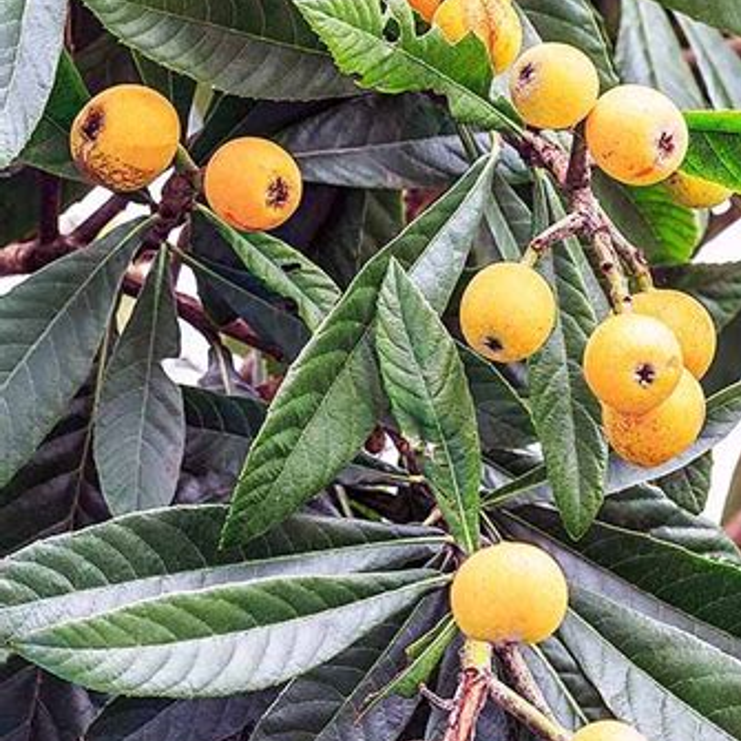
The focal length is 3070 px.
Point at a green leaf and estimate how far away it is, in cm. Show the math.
Pixel: (224, 633)
Opposite edges: (29, 660), (432, 589)
Span in the image = sqrt((432 - 29)^2 + (660 - 589)^2) = 409 px
Actual span ≈ 13.8 cm
Distance = focal length * actual span / span in the image = 3070 * 13.8 / 409 = 103.6 cm
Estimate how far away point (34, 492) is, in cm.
122.9
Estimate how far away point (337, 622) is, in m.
1.076
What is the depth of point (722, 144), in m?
1.105
